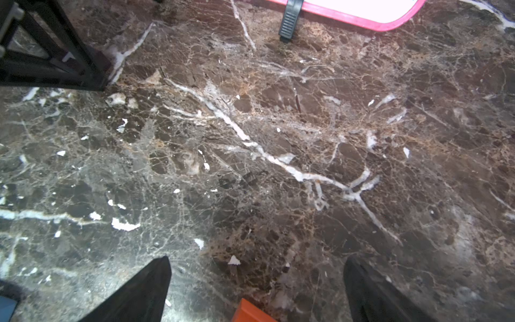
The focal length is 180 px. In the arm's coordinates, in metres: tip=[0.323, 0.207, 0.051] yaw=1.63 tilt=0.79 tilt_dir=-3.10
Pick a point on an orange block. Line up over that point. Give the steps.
Orange block: at (250, 312)
Going straight down, the gripper lands at: (254, 256)
Error right in the image ≈ -0.003 m
Error up in the image ≈ -0.028 m
Image right, in the arm's axes = (cos(yaw), sin(yaw)) = (cos(1.63), sin(1.63)) = (-0.059, 0.998)
Image up, in the arm's axes = (-sin(yaw), cos(yaw)) = (-0.998, -0.059)
Move = error right × image right + error up × image up = -0.003 × (-0.059, 0.998) + (-0.028) × (-0.998, -0.059) = (0.028, -0.001) m
Goal = tip + move = (0.323, 0.207) + (0.028, -0.001) = (0.351, 0.206) m
Distance to move = √(0.028² + (-0.001)²) = 0.028 m
Already lined up (within 0.02 m)? 0.028 ≥ 0.02, so no
